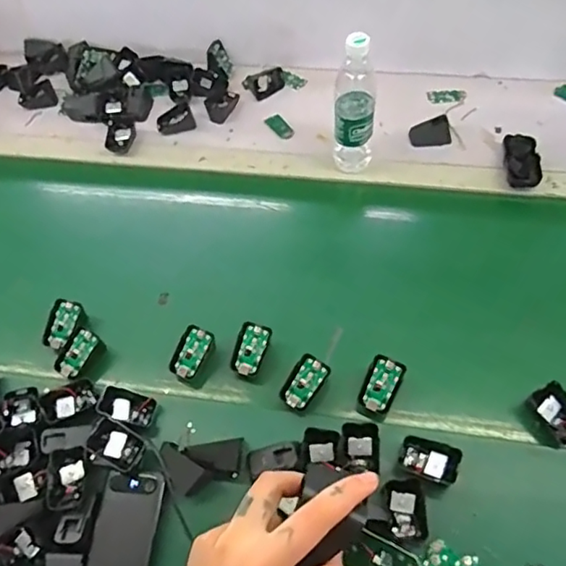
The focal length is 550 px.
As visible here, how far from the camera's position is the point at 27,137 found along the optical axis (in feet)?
3.416

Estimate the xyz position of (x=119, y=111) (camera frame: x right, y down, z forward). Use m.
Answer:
(-0.305, -0.321, 1.031)

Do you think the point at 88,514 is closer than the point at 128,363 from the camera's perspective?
Yes

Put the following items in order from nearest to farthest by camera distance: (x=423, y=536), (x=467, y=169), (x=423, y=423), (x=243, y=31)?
(x=423, y=536) → (x=423, y=423) → (x=467, y=169) → (x=243, y=31)

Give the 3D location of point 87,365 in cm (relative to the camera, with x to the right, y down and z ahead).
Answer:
(-26.8, 11.3, 76.0)

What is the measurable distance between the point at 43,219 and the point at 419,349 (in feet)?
2.379

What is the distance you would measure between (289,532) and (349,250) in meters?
0.755

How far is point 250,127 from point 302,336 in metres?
0.411

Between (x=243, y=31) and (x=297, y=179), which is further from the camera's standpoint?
(x=243, y=31)

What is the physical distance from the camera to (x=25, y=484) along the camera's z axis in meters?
0.666

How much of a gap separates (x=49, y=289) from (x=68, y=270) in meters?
0.046

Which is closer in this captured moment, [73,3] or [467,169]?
[467,169]

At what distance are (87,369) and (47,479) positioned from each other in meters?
0.159

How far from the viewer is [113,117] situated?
1.023 meters

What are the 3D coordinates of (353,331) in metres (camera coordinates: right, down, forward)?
(0.137, 0.094, 1.074)

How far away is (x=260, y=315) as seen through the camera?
1.068 m

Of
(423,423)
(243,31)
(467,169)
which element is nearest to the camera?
(423,423)

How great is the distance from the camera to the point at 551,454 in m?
0.665

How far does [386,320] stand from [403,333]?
0.129ft

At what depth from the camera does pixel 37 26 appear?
1.116 metres

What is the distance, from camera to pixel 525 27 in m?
1.017

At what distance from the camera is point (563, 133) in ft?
3.125

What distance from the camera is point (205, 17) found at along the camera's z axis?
1.045 m
